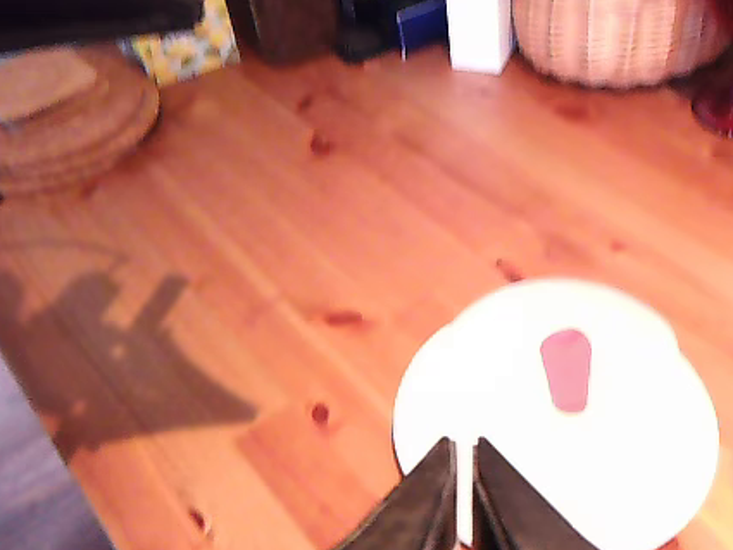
**Is pixel (478, 38) or pixel (416, 450) the nearer one?**
Pixel (416, 450)

**Between pixel (478, 38) and pixel (540, 488), how far is it?**
Around 19.5 inches

**depth check: pixel (171, 537) vs pixel (99, 295), which is farther**
Pixel (99, 295)

**Where along the depth axis is pixel (313, 250), counting from the camera?**
Around 25.4 inches

**How far is pixel (385, 342) from where the picture was taken?**
Around 22.3 inches

